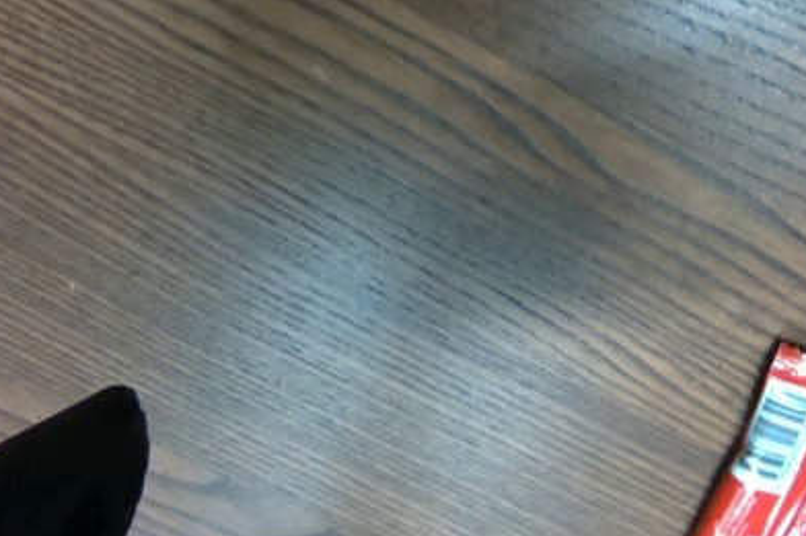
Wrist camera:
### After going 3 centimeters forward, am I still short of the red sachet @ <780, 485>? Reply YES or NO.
YES

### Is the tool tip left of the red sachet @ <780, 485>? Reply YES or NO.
YES

